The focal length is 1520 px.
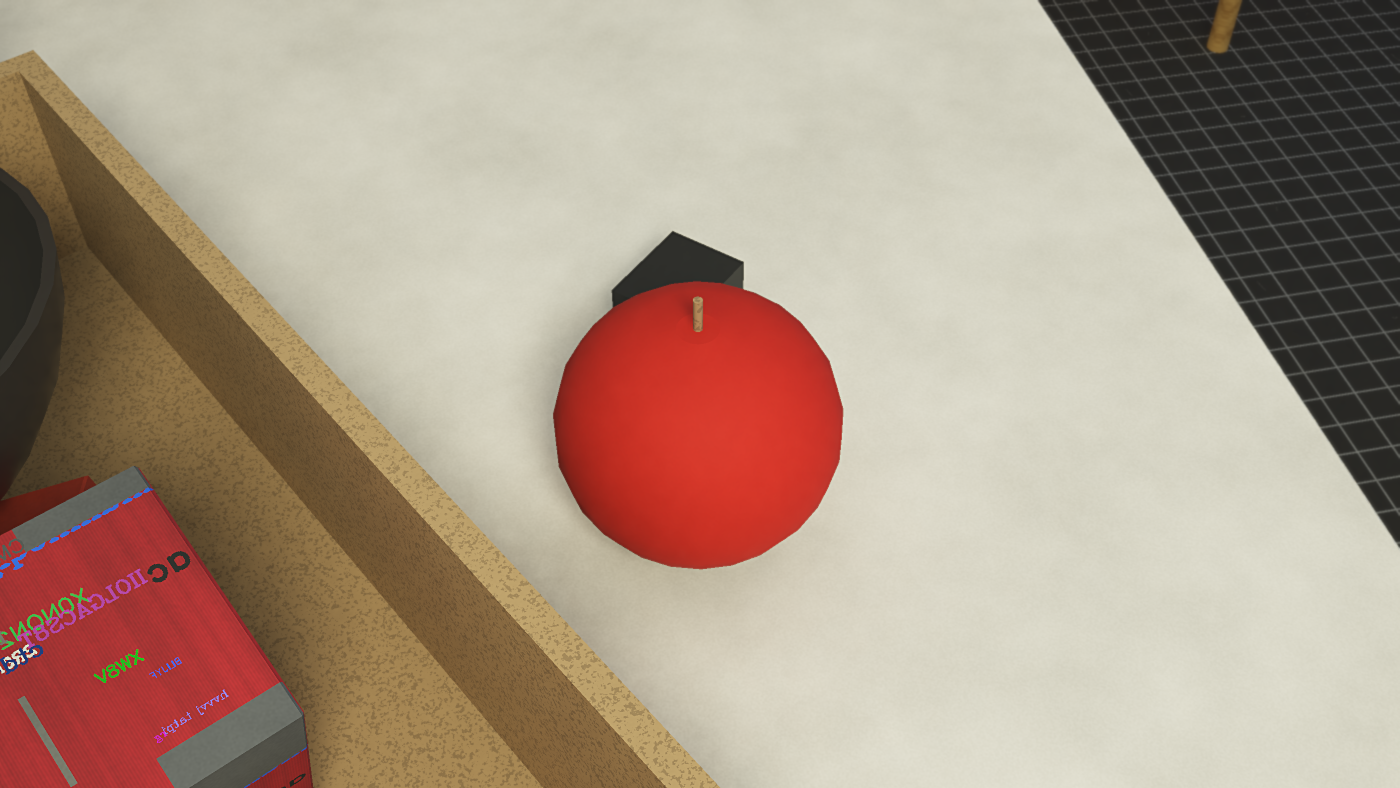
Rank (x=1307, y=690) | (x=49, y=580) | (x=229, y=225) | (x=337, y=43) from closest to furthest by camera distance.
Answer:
(x=49, y=580) < (x=1307, y=690) < (x=229, y=225) < (x=337, y=43)

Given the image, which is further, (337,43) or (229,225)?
(337,43)

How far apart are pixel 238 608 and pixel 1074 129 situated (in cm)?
34.8

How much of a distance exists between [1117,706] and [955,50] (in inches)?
11.92

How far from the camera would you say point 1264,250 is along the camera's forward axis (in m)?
1.80

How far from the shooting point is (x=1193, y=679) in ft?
1.33

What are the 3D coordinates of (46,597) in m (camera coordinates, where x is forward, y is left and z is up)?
(0.296, 0.127, -0.040)

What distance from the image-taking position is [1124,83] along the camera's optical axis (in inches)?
80.17

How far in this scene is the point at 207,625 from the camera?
29.9 cm

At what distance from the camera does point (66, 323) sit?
49.7cm

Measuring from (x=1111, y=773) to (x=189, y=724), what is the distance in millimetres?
227

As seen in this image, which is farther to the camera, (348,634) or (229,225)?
(229,225)

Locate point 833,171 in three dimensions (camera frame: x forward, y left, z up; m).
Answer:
(0.556, -0.049, 0.081)

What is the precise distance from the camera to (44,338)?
34.7 centimetres

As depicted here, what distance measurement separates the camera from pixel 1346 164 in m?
1.92

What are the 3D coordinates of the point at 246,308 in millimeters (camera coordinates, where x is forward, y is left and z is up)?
(397, 119, 22)

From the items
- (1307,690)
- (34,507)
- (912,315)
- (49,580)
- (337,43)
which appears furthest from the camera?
(337,43)

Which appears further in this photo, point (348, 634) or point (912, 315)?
point (912, 315)

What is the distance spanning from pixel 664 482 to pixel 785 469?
0.03m

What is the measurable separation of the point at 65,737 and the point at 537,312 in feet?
0.81

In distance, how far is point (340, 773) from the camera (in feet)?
1.26

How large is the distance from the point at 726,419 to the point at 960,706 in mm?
100

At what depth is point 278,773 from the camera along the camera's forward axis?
31.2 centimetres
